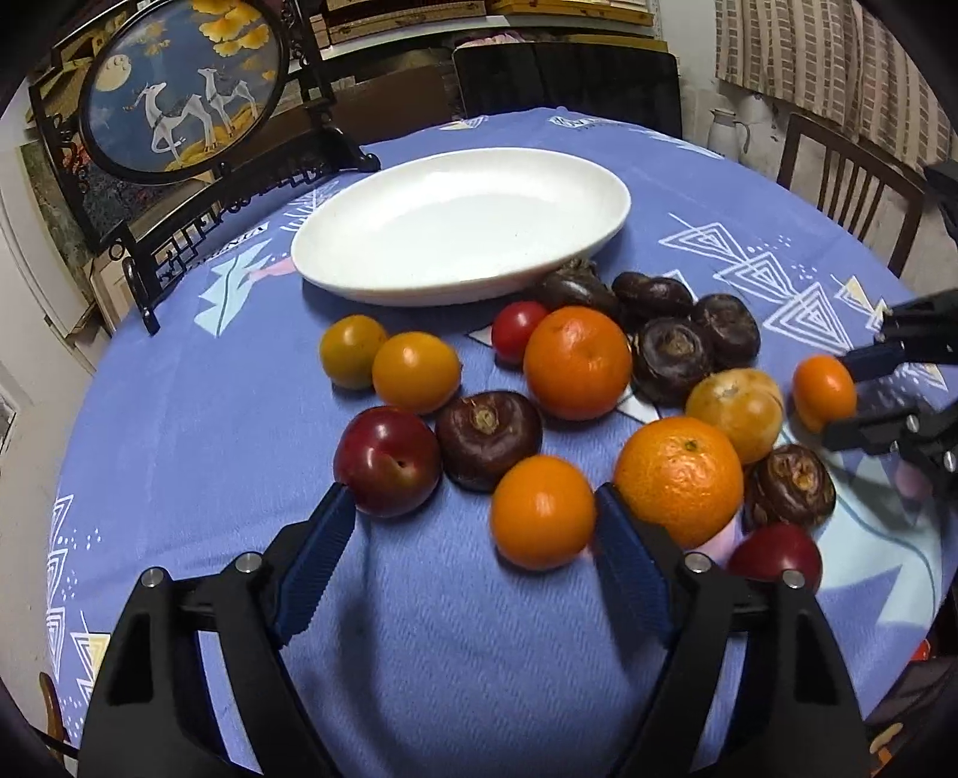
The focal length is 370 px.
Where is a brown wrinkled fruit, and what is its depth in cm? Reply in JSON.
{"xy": [487, 433], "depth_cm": 13.3}
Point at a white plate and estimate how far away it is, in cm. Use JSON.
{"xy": [470, 225], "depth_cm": 26.5}
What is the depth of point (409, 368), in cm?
14.8
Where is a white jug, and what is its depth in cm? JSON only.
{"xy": [723, 136], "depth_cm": 88.4}
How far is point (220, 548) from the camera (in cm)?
13.4
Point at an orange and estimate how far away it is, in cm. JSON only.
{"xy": [543, 503], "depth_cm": 9.9}
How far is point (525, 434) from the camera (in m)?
0.133
